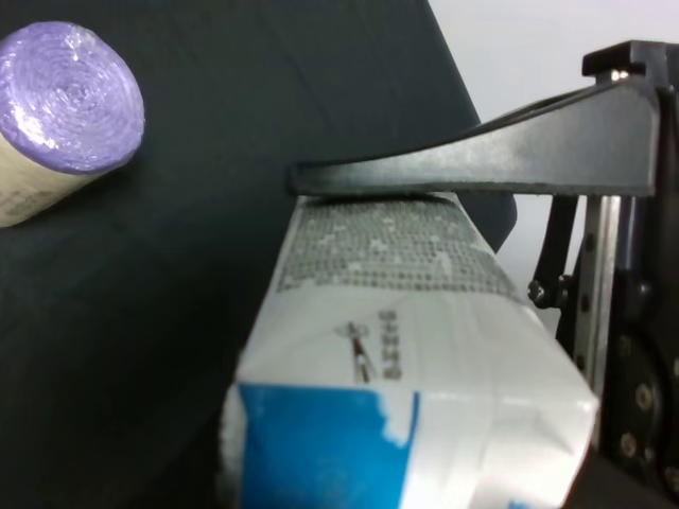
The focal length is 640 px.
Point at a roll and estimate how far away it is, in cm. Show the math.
Position in the image: (71, 103)
Opposite edges: (72, 23), (72, 191)
Size in the image = 191 - 23 = 168 px
Physical size ~ 6.6 cm
Depth = focal length * physical size / size in the image = 640 * 6.6 / 168 = 25.1 cm
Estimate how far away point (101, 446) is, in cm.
33.6
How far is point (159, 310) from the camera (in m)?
0.376
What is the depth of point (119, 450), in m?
0.343
